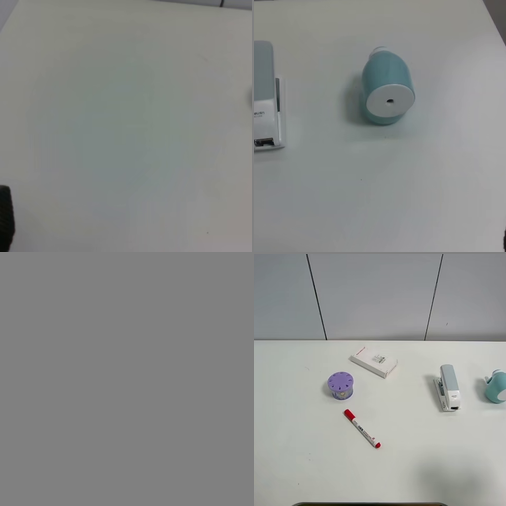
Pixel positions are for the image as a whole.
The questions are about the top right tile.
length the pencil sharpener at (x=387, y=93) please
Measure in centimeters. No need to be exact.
It's about 10 cm long.

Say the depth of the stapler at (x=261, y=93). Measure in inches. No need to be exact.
17 in, roughly.

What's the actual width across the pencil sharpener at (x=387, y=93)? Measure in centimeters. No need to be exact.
7 cm or so.

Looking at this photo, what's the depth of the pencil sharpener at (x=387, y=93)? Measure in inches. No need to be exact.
Roughly 16 in from the viewpoint.

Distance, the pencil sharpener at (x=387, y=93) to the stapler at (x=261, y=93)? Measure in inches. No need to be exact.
I'd say 6 in.

